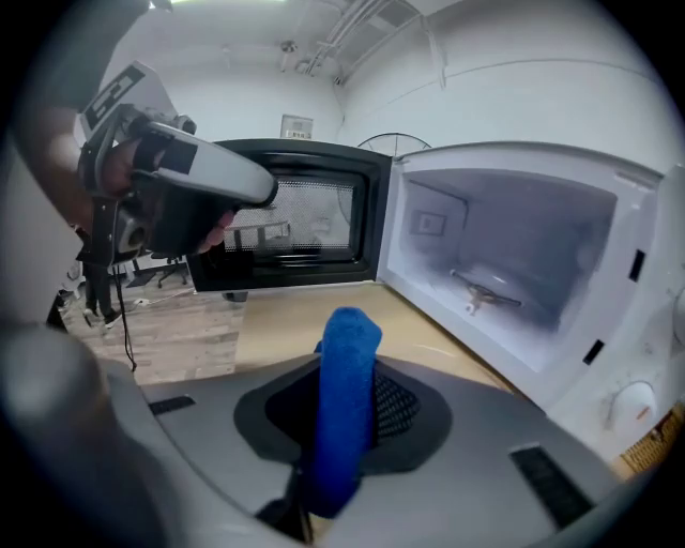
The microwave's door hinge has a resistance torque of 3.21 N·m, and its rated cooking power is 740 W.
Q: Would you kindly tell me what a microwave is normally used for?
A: Heating food and drinks.
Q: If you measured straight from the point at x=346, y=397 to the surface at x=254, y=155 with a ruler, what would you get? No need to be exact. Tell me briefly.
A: Around 11 inches.
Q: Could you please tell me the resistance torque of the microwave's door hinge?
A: The door hinge has a resistance torque of 3.21 N·m.
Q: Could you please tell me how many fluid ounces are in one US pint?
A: 16 US fluid ounces.
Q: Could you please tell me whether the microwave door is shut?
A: No, it isn't.
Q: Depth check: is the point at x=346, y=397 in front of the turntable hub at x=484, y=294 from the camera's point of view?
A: yes
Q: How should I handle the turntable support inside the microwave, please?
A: Gently, without forcing or bending it.
